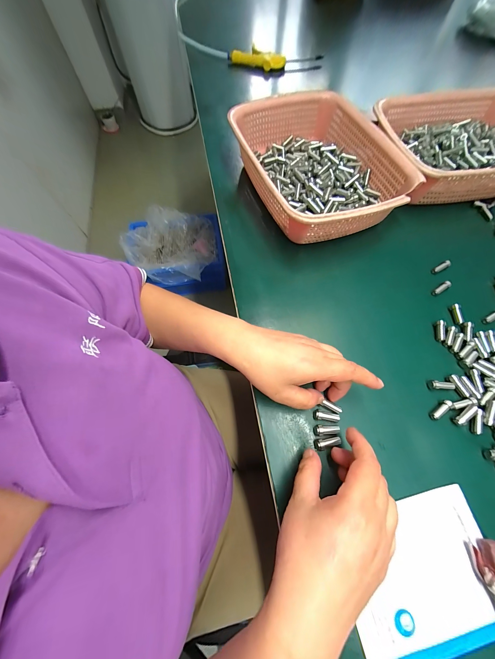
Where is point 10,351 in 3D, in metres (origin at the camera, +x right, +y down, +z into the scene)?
(-0.147, 0.014, 0.150)

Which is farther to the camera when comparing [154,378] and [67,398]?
[154,378]

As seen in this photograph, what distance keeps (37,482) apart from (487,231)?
0.630m

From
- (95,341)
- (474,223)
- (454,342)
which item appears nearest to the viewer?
(95,341)

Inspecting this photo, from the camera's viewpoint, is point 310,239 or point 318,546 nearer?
point 318,546

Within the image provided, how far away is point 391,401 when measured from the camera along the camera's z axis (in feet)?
0.924

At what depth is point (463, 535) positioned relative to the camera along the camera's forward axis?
229 millimetres

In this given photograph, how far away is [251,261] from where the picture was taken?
0.375 m

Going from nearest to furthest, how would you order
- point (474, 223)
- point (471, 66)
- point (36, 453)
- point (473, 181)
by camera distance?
point (36, 453), point (473, 181), point (474, 223), point (471, 66)

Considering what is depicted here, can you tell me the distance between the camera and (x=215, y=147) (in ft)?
1.653

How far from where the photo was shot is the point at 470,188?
15.12 inches

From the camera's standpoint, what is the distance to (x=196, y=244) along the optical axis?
107.4 centimetres

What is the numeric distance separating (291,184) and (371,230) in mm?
151

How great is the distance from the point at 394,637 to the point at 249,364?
0.253m

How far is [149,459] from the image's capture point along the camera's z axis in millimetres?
194

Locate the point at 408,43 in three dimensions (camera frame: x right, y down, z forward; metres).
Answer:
(0.637, -1.130, 0.951)

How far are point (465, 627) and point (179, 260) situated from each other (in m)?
1.137

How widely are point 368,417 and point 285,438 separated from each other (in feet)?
0.320

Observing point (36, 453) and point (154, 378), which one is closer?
point (36, 453)

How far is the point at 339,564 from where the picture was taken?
15.7 centimetres

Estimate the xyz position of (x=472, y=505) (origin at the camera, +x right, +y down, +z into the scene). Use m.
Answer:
(0.227, 0.178, 0.243)

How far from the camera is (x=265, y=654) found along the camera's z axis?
0.149m

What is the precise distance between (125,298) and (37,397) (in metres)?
0.126
